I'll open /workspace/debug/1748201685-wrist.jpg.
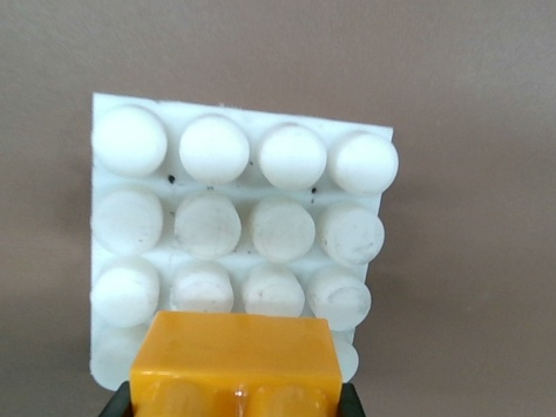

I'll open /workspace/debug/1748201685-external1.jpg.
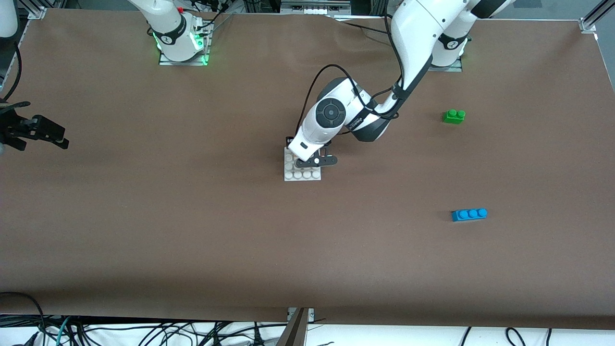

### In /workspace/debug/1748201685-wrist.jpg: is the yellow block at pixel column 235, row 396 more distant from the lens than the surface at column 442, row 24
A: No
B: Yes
A

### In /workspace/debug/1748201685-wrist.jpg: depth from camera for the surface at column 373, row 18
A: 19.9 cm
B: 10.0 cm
A

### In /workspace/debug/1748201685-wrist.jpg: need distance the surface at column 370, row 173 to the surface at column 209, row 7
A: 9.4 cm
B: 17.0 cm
A

